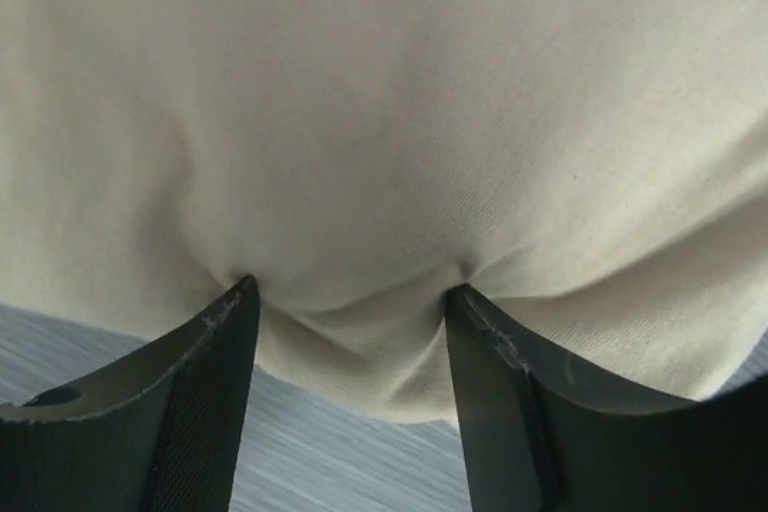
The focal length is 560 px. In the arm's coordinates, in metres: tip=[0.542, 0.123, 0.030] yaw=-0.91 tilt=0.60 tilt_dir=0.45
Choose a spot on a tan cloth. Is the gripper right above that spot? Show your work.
Tan cloth: at (361, 94)
Where the gripper would land: (355, 292)
Error right in the image ≈ 0.001 m
Error up in the image ≈ 0.052 m
Image right, in the arm's axes = (cos(yaw), sin(yaw)) = (cos(-0.91), sin(-0.91)) = (0.614, -0.790)
Image up, in the arm's axes = (-sin(yaw), cos(yaw)) = (0.790, 0.614)
Move = error right * image right + error up * image up = 0.001 * (0.614, -0.790) + 0.052 * (0.790, 0.614) = (0.042, 0.031) m
New position = tip + move = (0.542, 0.123) + (0.042, 0.031) = (0.584, 0.154) m
Length of the move = sqrt(0.042^2 + 0.031^2) = 0.052 m
Lined up (within 0.02 m)? 0.052 >= 0.02, so no
